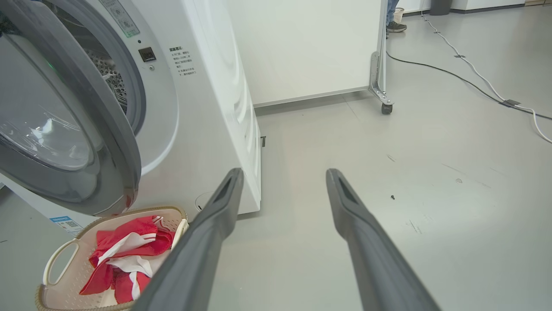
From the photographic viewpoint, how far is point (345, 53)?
864 millimetres

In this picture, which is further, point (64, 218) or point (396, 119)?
point (396, 119)

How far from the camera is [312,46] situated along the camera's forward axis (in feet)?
2.763

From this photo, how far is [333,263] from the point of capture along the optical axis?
0.458 metres

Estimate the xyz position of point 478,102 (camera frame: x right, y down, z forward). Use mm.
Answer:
(829, -210, 832)

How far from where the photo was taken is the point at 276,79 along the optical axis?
0.936 metres

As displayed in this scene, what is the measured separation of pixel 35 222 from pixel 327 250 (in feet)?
3.410

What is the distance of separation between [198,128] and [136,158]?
13.0cm

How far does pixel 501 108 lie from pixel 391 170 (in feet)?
1.910

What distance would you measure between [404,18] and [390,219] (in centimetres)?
261.9

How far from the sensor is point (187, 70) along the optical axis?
32.7 cm

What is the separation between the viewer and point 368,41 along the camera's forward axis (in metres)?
0.831

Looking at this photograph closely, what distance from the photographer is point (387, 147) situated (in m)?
0.724

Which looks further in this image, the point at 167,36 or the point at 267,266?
the point at 267,266

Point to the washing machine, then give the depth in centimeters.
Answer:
(207,108), 36.8 centimeters

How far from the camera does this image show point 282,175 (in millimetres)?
696

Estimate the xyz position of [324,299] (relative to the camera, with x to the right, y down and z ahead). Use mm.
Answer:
(98, 280, 407)

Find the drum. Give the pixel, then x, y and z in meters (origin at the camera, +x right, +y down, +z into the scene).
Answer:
[110,73], at (-0.286, -0.141, 0.365)

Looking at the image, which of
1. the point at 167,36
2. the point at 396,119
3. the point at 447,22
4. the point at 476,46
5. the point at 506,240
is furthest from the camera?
the point at 447,22
